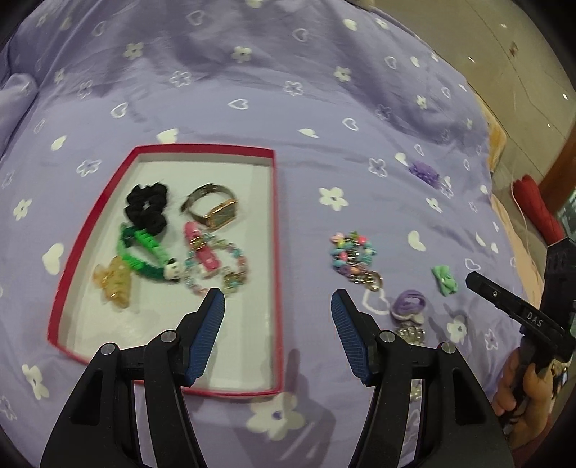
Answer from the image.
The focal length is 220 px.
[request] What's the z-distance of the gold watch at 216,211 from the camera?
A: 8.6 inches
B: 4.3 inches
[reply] A
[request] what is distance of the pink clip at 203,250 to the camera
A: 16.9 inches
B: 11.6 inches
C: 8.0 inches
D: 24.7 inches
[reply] C
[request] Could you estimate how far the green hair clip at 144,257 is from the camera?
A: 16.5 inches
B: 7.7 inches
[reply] B
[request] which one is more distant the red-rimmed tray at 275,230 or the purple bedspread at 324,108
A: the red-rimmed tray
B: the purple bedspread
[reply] B
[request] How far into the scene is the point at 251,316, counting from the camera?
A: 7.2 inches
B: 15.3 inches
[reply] A
